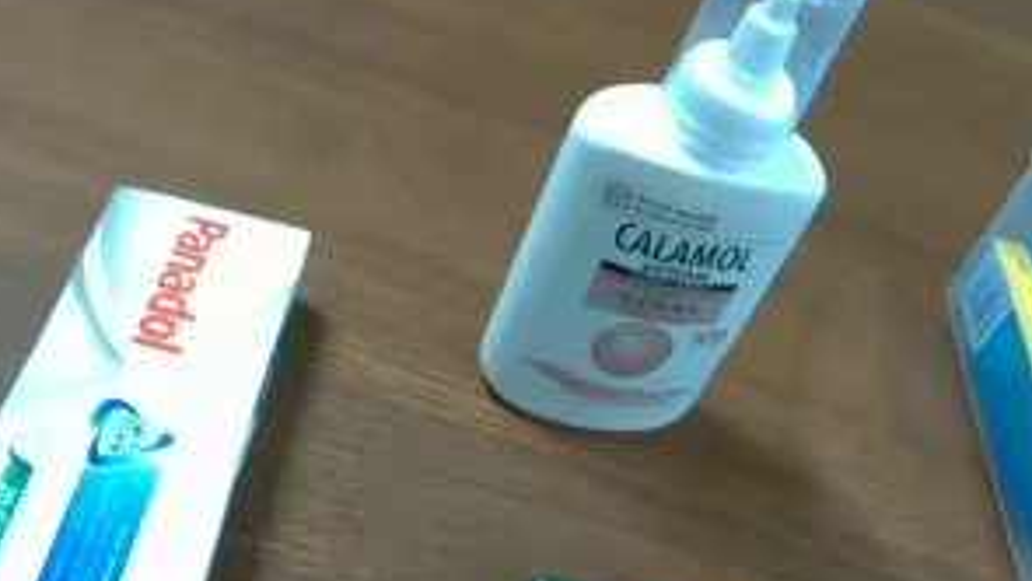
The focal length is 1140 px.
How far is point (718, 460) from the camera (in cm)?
32.1
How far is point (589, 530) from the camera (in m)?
0.290
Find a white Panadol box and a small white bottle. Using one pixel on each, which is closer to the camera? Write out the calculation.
White Panadol box: at (64, 565), depth ≈ 21.3 cm
Small white bottle: at (683, 190), depth ≈ 25.1 cm
Compare the depths: 21.3 < 25.1
Answer: white Panadol box
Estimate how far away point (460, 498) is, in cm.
28.4
